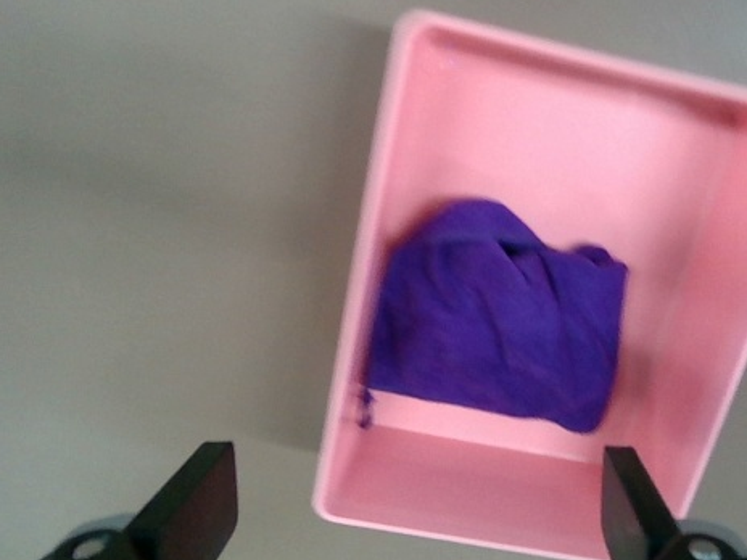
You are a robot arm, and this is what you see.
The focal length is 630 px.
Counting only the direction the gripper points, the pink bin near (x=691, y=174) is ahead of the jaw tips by 0.283 m.
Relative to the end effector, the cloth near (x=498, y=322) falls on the right.
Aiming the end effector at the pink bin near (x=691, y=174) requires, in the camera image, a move up.
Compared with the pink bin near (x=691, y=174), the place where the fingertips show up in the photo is lower.
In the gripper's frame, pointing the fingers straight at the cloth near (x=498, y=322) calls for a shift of 0.035 m right and 0.035 m down.
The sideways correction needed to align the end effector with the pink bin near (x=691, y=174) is 0.171 m right.
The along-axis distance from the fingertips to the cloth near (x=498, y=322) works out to 0.270 m.
